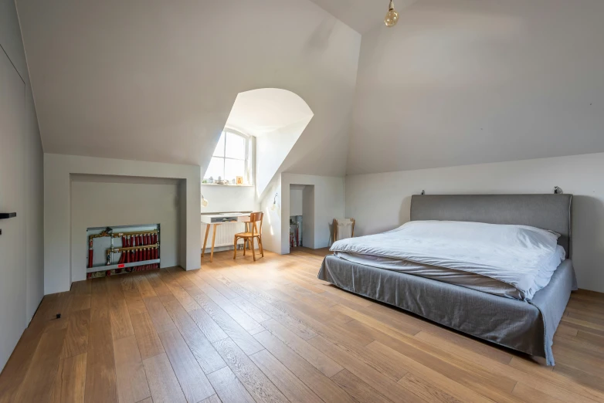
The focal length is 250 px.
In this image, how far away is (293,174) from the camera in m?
4.93

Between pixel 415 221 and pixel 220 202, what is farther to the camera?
pixel 220 202

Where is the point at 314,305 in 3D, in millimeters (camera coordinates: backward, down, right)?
(-2582, 1055, 129)

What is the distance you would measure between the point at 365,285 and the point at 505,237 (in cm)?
177

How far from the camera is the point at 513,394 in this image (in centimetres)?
142

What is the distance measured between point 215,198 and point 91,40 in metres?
3.01

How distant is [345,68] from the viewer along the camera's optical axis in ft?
10.8

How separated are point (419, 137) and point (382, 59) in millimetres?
1383

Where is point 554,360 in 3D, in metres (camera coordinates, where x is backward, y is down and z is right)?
(-1.71, 1.07, 1.70)

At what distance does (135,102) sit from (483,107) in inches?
157

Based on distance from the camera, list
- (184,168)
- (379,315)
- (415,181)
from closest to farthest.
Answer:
(379,315), (184,168), (415,181)

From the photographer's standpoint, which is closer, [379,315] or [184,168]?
[379,315]

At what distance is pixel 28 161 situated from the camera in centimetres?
224

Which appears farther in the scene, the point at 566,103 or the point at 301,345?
the point at 566,103

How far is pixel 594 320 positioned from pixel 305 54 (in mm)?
3760

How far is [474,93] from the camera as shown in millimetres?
3018

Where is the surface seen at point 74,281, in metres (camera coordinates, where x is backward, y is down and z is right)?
(-3.28, 1.03, -2.94)

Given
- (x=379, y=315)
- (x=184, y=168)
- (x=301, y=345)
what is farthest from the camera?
(x=184, y=168)

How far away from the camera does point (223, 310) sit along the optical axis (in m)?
2.45

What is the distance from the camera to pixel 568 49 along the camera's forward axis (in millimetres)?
2311

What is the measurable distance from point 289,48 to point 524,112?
2801 mm

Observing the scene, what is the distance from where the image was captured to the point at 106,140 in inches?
116

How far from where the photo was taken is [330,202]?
5.58 meters
